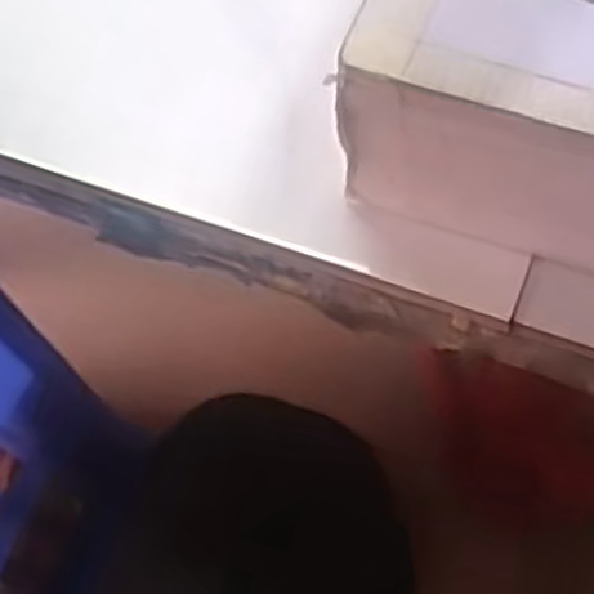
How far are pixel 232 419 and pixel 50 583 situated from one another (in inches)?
5.41

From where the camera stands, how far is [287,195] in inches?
12.84

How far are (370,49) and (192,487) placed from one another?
1.401ft

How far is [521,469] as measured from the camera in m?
0.880

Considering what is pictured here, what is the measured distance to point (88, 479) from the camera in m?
0.630

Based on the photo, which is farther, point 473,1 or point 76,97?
point 76,97

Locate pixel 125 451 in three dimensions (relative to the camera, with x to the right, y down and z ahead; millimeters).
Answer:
(-101, 91, 630)

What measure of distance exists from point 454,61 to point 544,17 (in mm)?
27

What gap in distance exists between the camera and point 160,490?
2.066 ft

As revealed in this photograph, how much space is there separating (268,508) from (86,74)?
0.354 m

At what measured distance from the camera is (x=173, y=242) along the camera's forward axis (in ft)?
1.111

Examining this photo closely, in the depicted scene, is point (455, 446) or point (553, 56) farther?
point (455, 446)

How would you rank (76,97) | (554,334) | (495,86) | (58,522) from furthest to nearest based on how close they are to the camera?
(58,522)
(76,97)
(554,334)
(495,86)

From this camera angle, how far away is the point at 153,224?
33.7 centimetres

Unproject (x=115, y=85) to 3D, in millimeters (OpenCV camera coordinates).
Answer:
(-62, -73, 355)

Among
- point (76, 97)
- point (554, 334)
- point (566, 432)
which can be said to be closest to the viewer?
point (554, 334)

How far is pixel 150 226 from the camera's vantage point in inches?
13.28

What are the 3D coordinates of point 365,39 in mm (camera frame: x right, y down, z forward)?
(17, -66, 257)

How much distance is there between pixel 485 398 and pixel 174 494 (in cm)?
33.6

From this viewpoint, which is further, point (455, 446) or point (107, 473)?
point (455, 446)

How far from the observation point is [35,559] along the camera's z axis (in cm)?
62.5

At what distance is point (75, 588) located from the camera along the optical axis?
62.0 cm

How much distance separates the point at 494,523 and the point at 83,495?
0.419 m
